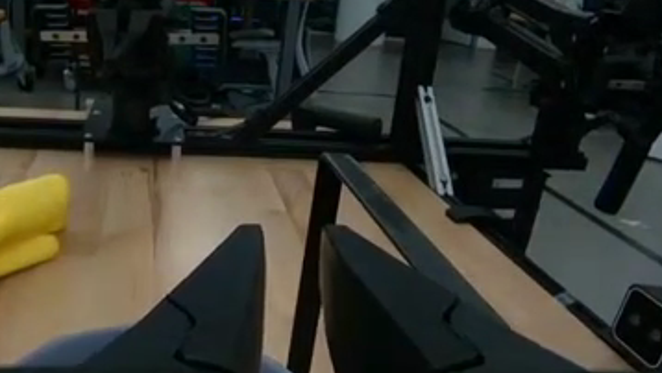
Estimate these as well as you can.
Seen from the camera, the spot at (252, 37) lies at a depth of 110 in.
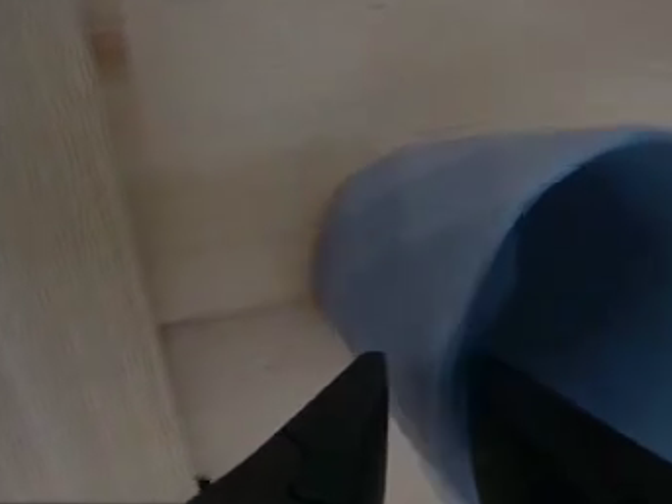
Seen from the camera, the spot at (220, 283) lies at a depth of 8 in.
